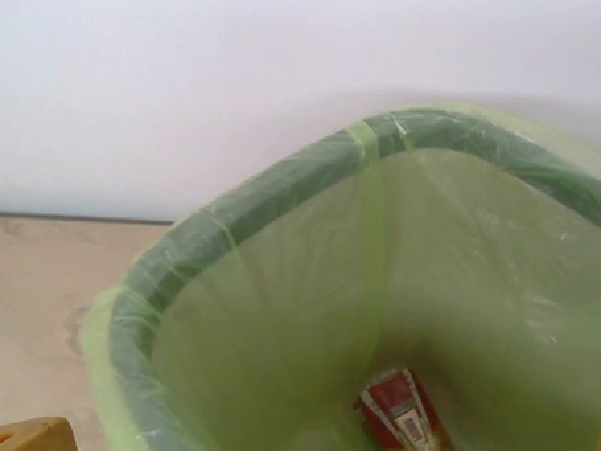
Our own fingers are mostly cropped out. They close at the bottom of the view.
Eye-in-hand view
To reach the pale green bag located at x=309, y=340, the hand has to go left.
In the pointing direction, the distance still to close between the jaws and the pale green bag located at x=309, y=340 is 9.8 inches.
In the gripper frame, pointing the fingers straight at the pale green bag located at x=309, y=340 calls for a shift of 0.8 inches left and 6.2 inches down.
